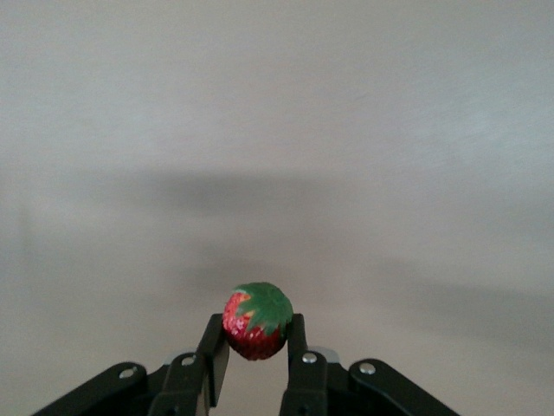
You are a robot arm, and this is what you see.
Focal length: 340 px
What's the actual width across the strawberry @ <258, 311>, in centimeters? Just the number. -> 2.7
